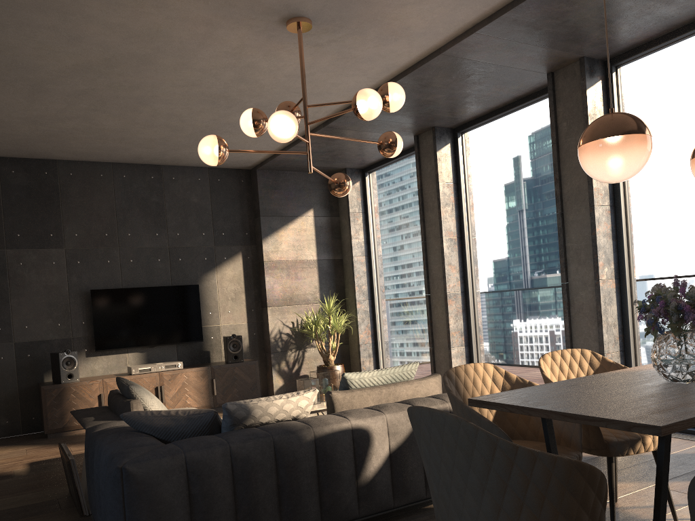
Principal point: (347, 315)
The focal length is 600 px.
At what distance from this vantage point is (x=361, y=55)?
4605mm

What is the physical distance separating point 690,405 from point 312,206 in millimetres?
6797

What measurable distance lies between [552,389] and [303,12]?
292cm

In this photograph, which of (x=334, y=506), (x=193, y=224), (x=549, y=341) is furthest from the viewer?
(x=193, y=224)

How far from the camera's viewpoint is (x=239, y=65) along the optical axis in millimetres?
4609

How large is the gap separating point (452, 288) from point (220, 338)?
308 cm

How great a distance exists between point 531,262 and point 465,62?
2019 mm

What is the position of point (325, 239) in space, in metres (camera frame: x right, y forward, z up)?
(-0.31, 8.31, 1.05)

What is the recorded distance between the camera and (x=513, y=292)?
19.9ft

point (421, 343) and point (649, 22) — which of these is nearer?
point (649, 22)

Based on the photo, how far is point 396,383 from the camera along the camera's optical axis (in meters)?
3.50

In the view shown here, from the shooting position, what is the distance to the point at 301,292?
319 inches

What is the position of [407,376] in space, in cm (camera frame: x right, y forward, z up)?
(36, 358, -37)

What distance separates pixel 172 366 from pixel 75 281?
1467 mm

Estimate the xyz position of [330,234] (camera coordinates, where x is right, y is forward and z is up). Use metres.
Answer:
(-0.24, 8.35, 1.13)

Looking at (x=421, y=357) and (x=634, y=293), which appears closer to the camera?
(x=634, y=293)

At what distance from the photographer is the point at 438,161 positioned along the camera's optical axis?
6.49 metres

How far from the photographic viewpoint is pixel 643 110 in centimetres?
473

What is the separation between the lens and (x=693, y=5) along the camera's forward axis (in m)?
4.07

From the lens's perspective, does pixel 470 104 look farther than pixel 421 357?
No

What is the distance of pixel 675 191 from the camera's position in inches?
179

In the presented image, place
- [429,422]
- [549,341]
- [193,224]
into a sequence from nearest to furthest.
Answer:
1. [429,422]
2. [549,341]
3. [193,224]

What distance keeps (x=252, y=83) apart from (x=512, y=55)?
211 centimetres
